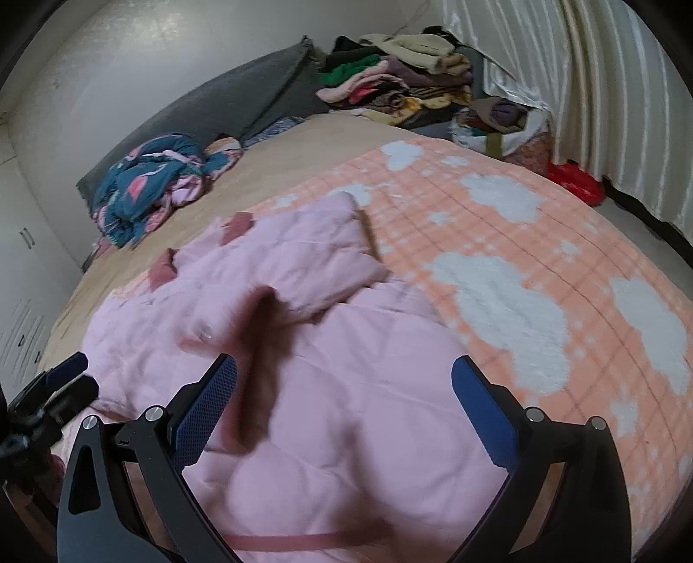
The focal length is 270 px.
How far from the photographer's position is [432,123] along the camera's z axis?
1.287 m

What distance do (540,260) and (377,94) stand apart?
142.7 cm

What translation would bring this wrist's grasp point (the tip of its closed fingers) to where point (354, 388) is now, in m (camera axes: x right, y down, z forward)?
(0.005, 0.036, 0.045)

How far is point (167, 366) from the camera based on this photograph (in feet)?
0.642

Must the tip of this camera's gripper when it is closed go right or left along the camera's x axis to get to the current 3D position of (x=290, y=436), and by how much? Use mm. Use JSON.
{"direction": "left", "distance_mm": 39}

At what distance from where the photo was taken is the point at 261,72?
1.352m

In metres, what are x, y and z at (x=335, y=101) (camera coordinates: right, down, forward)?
(-0.063, -1.155, 1.397)

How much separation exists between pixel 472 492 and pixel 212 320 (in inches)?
9.00

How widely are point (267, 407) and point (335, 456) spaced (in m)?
0.070

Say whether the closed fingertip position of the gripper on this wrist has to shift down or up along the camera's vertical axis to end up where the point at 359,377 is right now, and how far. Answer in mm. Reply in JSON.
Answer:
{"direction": "down", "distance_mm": 29}

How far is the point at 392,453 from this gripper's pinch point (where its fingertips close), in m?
0.069

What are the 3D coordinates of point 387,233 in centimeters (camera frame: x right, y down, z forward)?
(5.6, -6.6, 34.0)

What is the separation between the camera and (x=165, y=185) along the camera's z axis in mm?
867

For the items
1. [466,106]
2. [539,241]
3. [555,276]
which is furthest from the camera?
[466,106]

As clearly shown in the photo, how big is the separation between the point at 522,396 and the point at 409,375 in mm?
90

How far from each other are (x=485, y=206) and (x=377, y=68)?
1.392m

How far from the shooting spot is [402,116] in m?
1.232

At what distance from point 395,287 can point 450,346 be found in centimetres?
7.7

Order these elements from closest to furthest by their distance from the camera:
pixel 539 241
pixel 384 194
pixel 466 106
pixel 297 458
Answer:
pixel 297 458
pixel 539 241
pixel 384 194
pixel 466 106

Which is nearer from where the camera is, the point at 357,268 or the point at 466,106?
the point at 357,268

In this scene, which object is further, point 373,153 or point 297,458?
point 373,153

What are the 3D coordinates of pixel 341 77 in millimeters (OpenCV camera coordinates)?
(-23, -1233, 1234)

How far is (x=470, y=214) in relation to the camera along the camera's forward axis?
0.317m

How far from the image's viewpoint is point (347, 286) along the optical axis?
240 millimetres

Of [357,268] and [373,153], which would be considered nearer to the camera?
[357,268]

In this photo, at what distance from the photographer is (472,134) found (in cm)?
108.3

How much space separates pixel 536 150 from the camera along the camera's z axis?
0.914m
